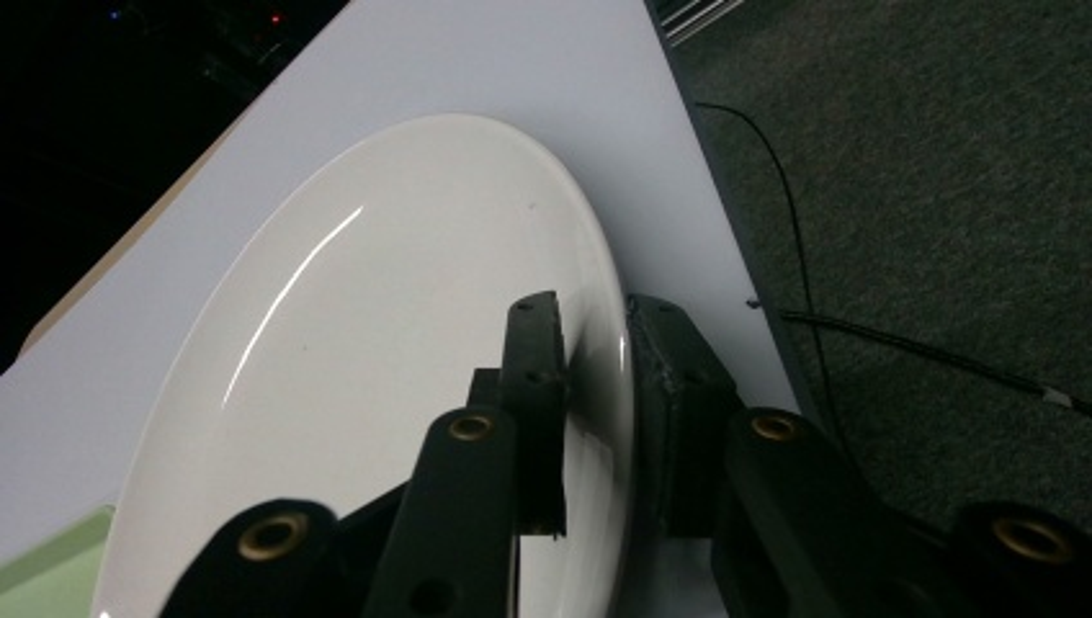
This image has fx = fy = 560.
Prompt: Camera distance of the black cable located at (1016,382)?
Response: roughly 60.5 cm

